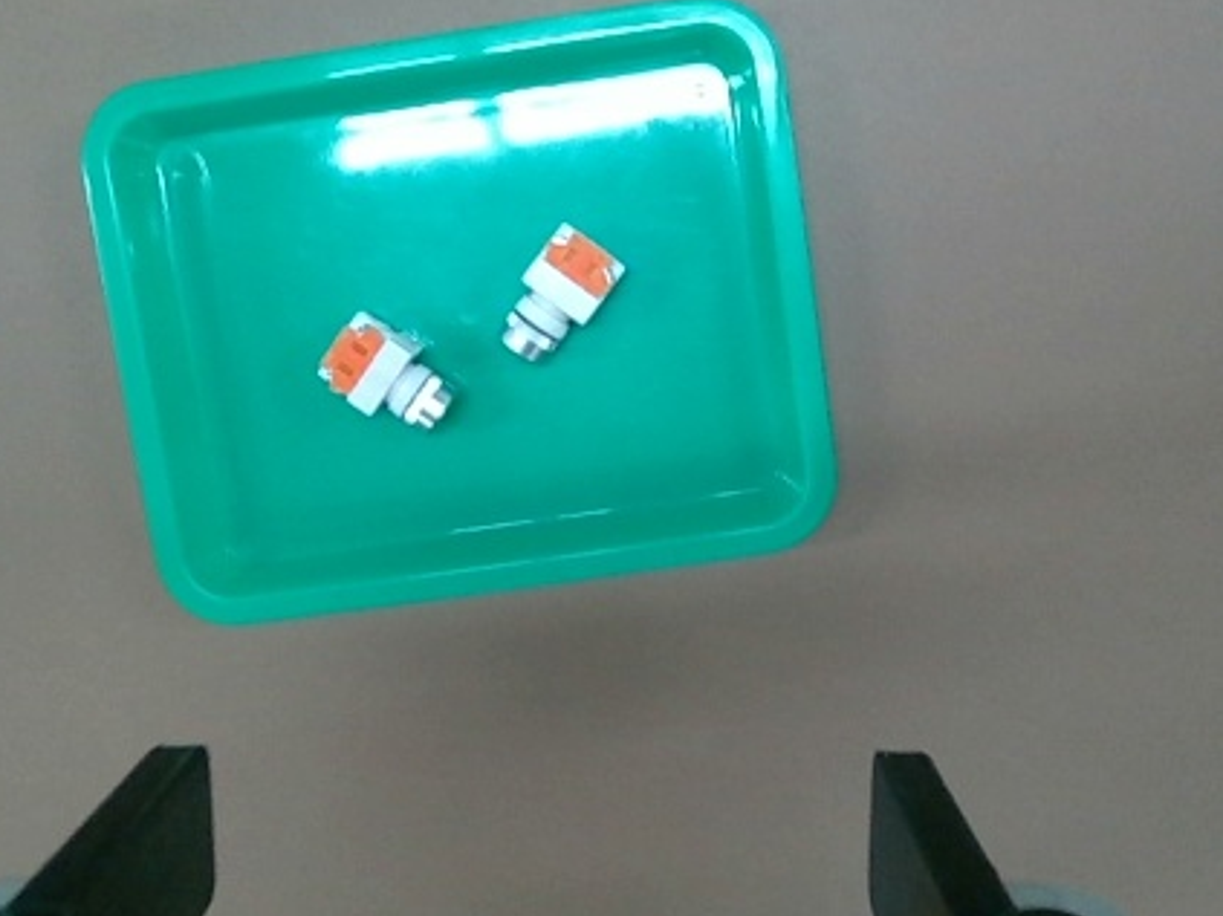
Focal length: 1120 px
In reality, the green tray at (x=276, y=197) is 33.0 centimetres wide.
